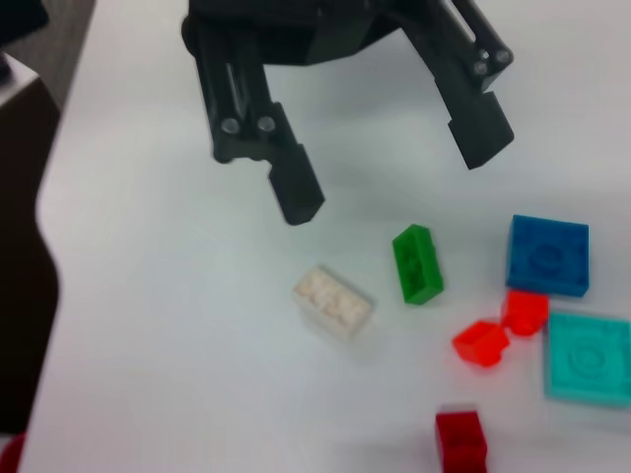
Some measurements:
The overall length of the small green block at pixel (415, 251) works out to 0.033 meters.
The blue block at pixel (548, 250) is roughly 0.032 meters across.
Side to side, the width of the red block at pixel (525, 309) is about 0.017 meters.
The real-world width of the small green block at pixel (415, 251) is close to 0.018 meters.
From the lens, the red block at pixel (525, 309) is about 0.239 meters away.
